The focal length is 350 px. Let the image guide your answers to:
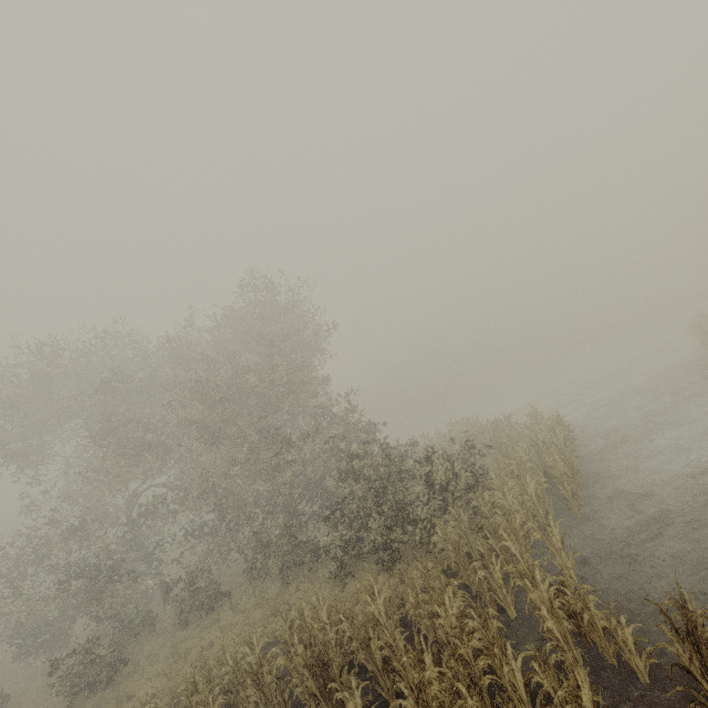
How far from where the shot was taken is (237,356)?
63.1ft

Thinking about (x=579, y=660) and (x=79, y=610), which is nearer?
(x=579, y=660)

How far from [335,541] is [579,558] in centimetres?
848

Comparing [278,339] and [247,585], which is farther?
[278,339]

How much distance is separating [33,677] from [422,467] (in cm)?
2466

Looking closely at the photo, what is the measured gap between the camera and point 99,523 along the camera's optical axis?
18.8 metres

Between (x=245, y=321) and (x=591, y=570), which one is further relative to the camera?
(x=245, y=321)

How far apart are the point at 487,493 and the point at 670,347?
90.3 feet

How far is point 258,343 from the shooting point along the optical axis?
1934 centimetres

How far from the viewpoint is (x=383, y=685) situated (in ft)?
25.4

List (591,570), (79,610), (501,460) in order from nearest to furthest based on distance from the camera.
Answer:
(591,570)
(501,460)
(79,610)

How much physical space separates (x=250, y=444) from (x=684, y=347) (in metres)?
32.2

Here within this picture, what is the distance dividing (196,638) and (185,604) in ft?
6.89

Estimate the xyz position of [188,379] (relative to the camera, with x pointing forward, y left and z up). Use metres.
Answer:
(17.25, 8.06, -1.27)

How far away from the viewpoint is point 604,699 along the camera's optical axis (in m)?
6.09

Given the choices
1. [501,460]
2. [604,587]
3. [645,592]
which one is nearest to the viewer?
[645,592]

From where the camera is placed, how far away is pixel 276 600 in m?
15.1

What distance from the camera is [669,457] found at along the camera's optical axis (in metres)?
12.8

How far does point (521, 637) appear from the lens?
8094mm

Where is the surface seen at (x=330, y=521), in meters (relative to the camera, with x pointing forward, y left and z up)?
(15.13, 1.02, -7.16)

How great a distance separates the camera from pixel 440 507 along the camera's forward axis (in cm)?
1327
